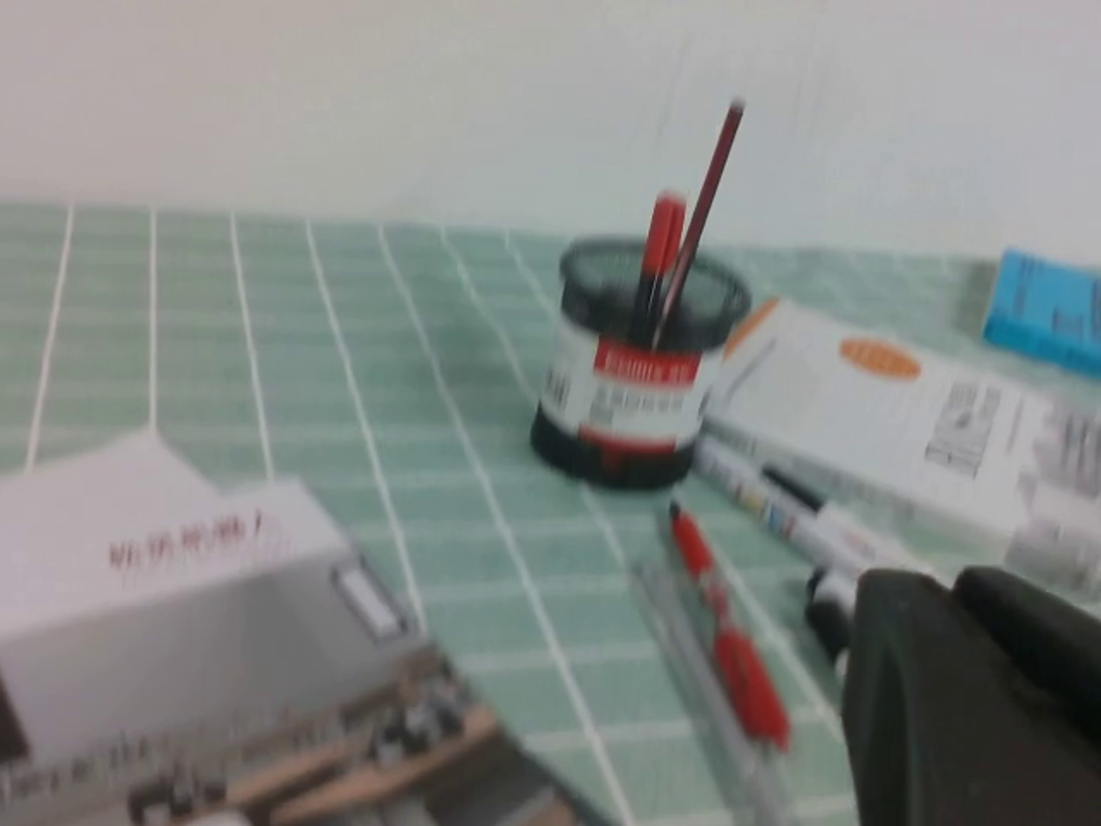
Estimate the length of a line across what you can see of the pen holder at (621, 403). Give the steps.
Real span ~ 8.1 cm
Edge pixels: (557, 347), (711, 384)
Span in pixels = sqrt((711 - 557)**2 + (384 - 347)**2) = 158 px
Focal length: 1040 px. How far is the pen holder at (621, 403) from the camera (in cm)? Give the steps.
Distance = focal length * real span / span in pixels = 1040 * 8.1 / 158 = 53.3 cm
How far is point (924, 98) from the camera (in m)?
0.862
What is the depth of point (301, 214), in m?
0.806
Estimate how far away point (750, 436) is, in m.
0.605
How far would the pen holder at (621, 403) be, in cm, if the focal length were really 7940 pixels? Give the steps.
Distance = focal length * real span / span in pixels = 7940 * 8.1 / 158 = 407.1 cm
